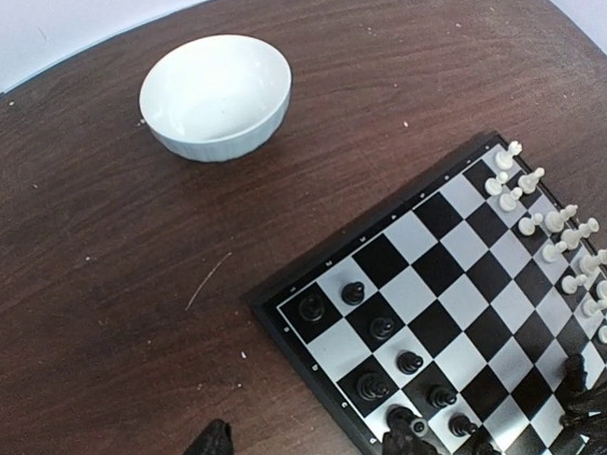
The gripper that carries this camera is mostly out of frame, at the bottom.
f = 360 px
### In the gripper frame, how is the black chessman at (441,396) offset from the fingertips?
Right by 9.1 centimeters / down by 9.4 centimeters / forward by 9.9 centimeters

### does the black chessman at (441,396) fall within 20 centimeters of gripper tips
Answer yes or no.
Yes

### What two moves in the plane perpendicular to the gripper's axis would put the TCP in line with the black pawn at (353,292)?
Right by 3.1 centimeters / down by 4.0 centimeters

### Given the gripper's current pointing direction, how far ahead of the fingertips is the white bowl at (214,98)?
26.6 centimeters

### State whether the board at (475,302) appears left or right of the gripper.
Right

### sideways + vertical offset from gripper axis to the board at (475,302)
Right by 12.5 centimeters / down by 5.1 centimeters

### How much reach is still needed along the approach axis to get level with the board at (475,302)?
15.1 centimeters

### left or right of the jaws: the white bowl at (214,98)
Left

